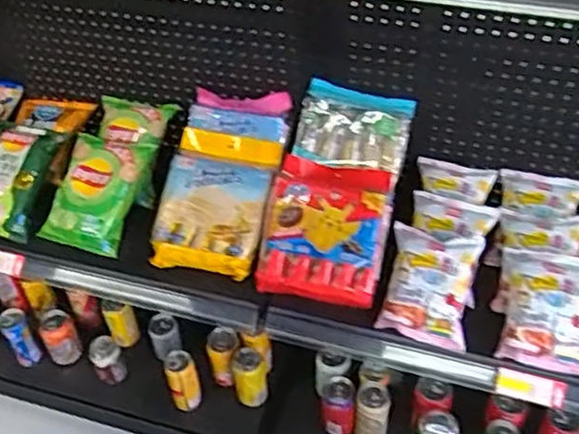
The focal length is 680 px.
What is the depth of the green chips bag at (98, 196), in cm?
126.9
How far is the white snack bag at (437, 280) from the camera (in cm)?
107.1
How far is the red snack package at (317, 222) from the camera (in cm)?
114.2
